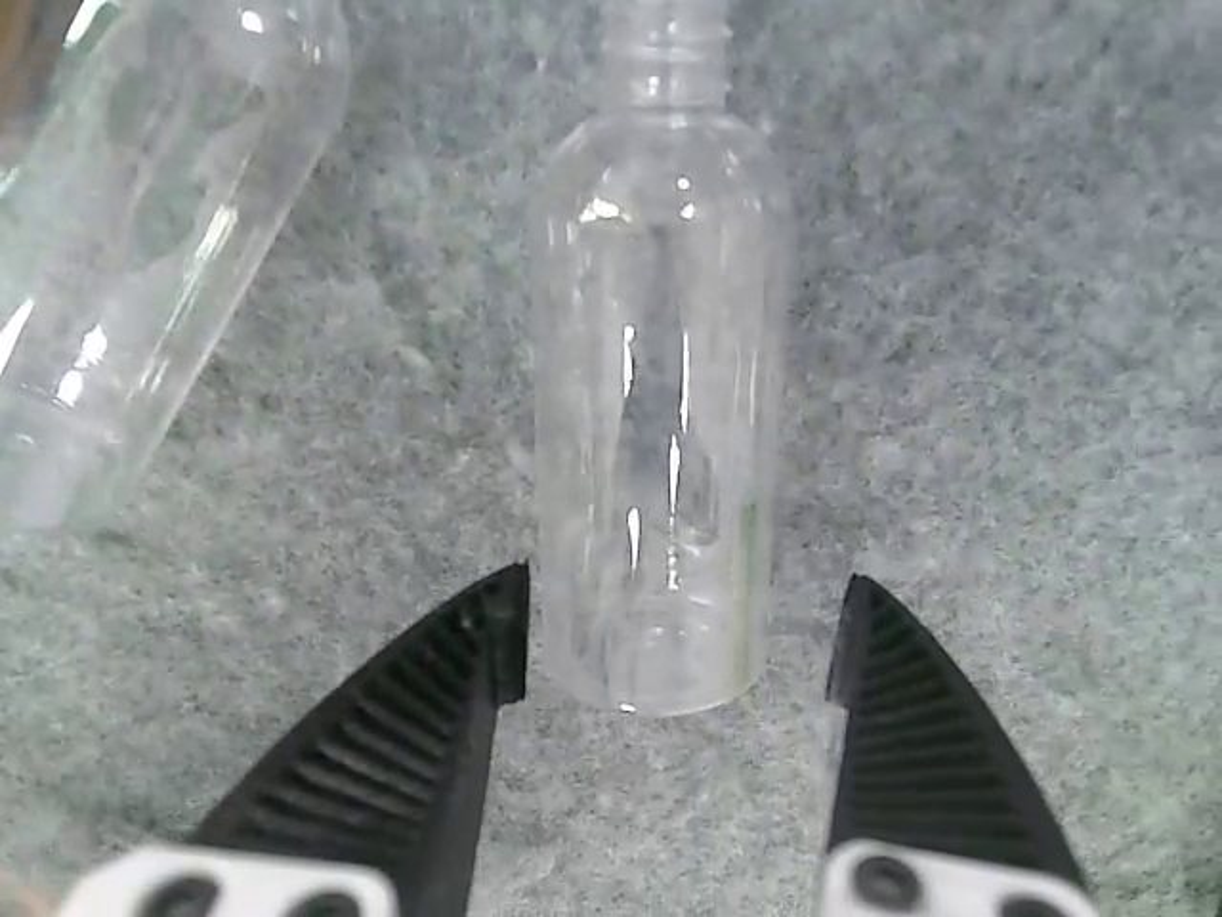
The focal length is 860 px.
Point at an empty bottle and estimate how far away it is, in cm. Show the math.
Location: (661, 419)
Opposite edges: (535, 359), (783, 359)
Apparent span = 783 - 535 = 248 px
True span ≈ 4.8 cm
Depth = focal length × true span / apparent span = 860 × 4.8 / 248 = 16.6 cm
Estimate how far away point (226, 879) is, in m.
0.07
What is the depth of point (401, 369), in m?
0.17
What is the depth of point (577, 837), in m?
0.21
